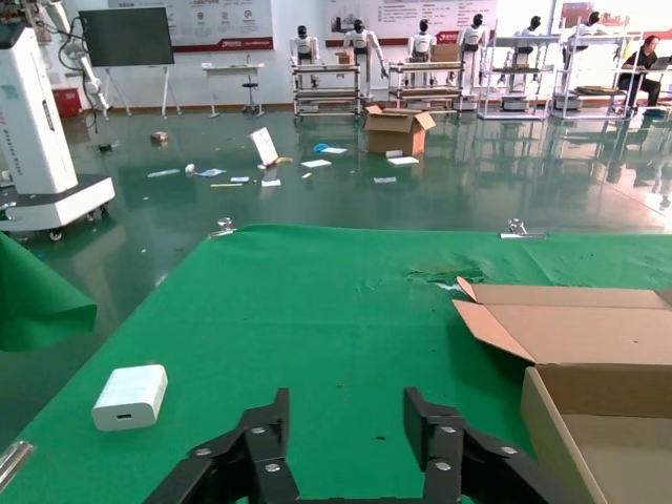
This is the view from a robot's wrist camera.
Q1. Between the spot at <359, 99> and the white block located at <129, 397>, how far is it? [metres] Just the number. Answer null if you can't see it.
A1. 5.22

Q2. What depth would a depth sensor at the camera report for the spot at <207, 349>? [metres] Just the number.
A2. 0.52

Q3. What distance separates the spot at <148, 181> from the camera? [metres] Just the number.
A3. 3.37

